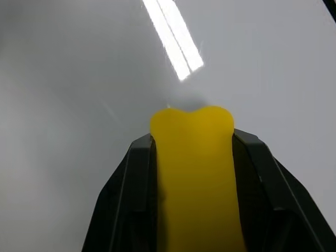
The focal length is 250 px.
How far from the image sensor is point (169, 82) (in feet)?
0.41

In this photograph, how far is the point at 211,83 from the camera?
0.12 metres

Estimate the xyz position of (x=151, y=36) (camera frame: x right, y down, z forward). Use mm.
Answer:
(-8, -45, 124)

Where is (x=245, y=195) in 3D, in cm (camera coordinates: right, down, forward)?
(2.3, 2.1, 7.6)

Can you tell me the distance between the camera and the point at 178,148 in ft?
0.29

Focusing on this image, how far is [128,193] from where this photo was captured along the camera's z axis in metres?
0.07

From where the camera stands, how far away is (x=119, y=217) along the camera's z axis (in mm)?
61

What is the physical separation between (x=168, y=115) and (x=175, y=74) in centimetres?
3.7

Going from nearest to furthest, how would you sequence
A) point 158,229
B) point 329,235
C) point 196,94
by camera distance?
point 329,235
point 158,229
point 196,94

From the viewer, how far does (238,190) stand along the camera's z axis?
0.267 feet

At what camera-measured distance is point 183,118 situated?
94mm

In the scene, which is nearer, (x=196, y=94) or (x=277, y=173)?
(x=277, y=173)

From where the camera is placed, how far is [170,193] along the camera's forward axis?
3.33 inches

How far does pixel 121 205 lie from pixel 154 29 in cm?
9.2

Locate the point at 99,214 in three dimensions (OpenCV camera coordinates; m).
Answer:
(-0.017, 0.022, 0.064)

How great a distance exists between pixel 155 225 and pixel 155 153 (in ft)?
0.08

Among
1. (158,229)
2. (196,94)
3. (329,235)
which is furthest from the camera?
(196,94)

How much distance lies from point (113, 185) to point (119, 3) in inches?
3.78

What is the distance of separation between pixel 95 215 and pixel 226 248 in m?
0.04

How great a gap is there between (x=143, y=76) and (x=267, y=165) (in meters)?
0.07

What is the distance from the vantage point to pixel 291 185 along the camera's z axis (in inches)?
2.66

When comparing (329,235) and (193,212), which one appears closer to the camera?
(329,235)

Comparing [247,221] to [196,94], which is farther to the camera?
[196,94]
